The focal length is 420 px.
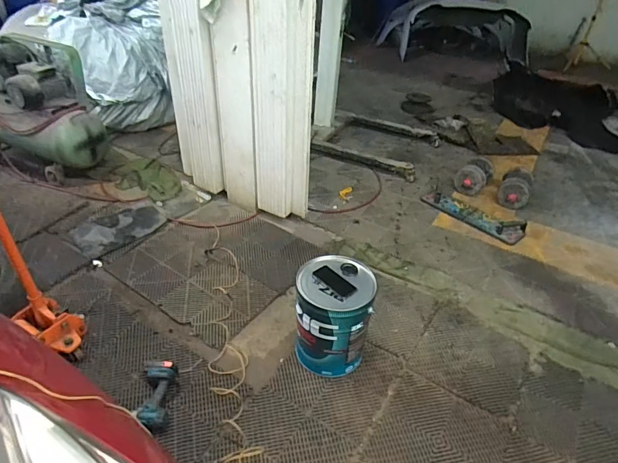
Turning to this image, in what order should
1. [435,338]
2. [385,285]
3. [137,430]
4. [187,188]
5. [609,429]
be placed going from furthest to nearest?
[187,188] → [385,285] → [435,338] → [609,429] → [137,430]

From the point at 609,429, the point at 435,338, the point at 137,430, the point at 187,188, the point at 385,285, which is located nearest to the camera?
the point at 137,430

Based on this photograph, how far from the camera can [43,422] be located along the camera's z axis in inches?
14.93

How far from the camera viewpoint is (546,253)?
2371 mm

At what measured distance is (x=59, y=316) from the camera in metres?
1.603

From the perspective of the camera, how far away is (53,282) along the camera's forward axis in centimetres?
196.4

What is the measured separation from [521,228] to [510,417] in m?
1.257

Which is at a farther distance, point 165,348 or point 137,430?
point 165,348

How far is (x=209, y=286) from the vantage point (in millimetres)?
1973

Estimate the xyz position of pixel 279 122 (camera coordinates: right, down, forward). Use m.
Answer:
(-0.146, -0.538, 2.043)

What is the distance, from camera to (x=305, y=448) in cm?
141.0

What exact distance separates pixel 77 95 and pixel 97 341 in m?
1.584

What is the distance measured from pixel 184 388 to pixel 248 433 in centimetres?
31.5

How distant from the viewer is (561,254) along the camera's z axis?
7.740ft

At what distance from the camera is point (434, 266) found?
84.41 inches

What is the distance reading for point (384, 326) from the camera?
184.7 cm

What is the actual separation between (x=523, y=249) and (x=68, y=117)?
2699mm

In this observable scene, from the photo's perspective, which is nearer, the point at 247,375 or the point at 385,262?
the point at 247,375

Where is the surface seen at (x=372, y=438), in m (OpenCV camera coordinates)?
(0.219, 0.718, 1.440)

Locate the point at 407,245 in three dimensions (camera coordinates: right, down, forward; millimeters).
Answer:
(544, 79, 2300)

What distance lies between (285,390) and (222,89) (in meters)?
1.477

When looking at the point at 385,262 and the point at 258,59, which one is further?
the point at 385,262

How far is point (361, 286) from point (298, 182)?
2.964ft
